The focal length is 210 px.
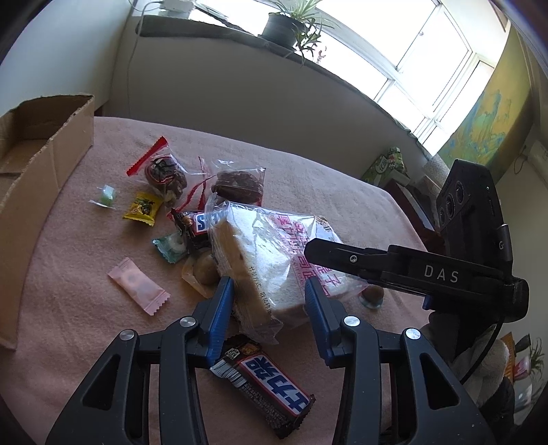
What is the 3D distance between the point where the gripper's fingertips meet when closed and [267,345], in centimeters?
5.1

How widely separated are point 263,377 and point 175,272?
0.317 feet

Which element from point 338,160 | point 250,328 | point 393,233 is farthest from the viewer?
point 338,160

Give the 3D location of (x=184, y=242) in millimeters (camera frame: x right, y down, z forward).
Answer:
(-66, 11, 155)

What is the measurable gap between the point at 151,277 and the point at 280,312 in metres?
0.10

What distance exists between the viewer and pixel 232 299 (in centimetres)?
11.5

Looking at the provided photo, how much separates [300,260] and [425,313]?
10.40 inches

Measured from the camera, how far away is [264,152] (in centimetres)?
32.2

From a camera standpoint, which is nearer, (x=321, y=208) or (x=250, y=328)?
(x=250, y=328)

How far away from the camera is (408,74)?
3.751 feet

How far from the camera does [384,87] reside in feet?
4.19

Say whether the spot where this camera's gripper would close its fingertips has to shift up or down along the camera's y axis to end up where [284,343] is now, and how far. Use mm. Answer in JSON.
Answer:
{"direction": "down", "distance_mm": 53}

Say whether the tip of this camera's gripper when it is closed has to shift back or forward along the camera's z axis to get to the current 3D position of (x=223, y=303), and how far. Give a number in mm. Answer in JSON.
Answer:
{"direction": "back", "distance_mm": 35}

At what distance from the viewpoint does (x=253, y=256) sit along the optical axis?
126 mm

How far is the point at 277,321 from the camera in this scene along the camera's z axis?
0.10m

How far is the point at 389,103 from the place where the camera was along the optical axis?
1.40 m

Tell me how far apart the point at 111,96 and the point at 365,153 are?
108.7 centimetres

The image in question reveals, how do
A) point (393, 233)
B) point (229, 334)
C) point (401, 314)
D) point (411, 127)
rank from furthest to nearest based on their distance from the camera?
point (411, 127)
point (393, 233)
point (401, 314)
point (229, 334)

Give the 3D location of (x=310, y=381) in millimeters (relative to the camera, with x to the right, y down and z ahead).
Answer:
(31, 117, 128)

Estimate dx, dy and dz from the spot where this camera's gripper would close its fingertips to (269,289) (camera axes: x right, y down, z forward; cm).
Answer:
(0.0, -0.1, -1.6)

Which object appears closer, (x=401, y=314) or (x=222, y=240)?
(x=222, y=240)

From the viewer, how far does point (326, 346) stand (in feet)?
0.23

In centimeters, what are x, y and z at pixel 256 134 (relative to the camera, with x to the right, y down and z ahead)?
(-5.0, -34.5, 72.6)

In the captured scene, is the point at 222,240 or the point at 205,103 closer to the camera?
the point at 222,240

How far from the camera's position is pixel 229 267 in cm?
12.8

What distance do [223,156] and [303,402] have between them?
27.9 cm
